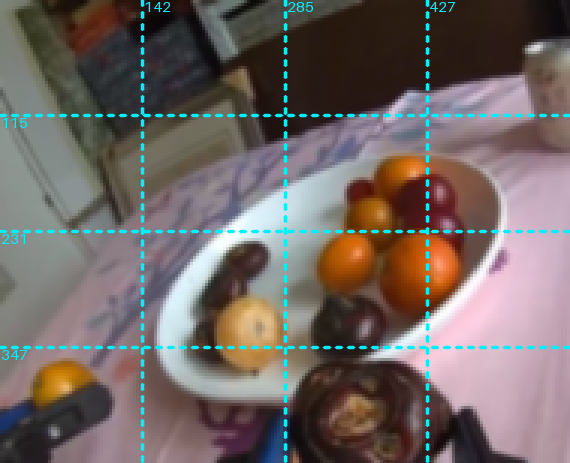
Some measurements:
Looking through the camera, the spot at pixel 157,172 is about 145.8 cm away.
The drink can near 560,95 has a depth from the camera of 30.1 cm.
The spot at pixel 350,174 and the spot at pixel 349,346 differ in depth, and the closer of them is the spot at pixel 349,346.
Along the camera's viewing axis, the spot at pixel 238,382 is 25.8 cm out.
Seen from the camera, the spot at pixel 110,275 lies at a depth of 57.3 cm.
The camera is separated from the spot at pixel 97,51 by 148.2 cm.
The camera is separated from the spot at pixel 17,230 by 130.0 cm.
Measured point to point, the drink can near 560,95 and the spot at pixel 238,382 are 32.0 cm apart.
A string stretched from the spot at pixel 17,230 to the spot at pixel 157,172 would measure 51.1 cm.
